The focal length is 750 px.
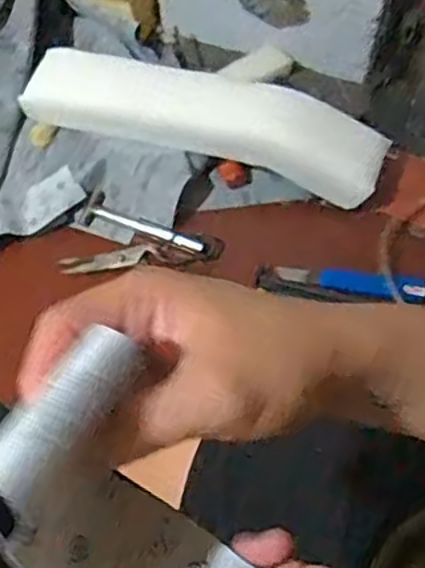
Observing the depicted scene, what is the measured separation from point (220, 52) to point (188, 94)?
0.686 ft

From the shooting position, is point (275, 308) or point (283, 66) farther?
point (283, 66)

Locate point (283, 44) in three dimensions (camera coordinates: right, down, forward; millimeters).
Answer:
(100, -342, 1117)

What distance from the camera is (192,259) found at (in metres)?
0.98

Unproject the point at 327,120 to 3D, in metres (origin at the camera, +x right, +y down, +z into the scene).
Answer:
(0.143, -0.204, 0.975)

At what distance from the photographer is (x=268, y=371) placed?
28.5 centimetres

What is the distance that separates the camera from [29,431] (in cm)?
24.2

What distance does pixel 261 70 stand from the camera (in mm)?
1146

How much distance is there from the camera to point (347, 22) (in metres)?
1.07

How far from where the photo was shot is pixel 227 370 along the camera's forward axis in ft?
0.93

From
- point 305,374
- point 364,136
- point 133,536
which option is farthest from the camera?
point 364,136

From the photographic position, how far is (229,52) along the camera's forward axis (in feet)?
3.84

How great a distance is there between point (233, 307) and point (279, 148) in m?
0.72

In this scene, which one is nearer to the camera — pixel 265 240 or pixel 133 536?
pixel 133 536

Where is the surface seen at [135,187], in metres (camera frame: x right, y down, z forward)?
(-0.102, -0.126, 0.994)

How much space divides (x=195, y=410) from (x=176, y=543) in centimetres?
9.9

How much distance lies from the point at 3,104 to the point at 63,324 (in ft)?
2.77

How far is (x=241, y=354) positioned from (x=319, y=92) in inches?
36.82

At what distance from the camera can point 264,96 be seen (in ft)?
3.21

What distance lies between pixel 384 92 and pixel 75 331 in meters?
0.95

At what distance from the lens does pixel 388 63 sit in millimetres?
1104

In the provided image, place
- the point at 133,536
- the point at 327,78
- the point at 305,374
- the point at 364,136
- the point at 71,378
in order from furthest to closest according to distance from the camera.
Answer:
the point at 327,78 → the point at 364,136 → the point at 133,536 → the point at 305,374 → the point at 71,378

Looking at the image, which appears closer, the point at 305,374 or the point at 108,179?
the point at 305,374
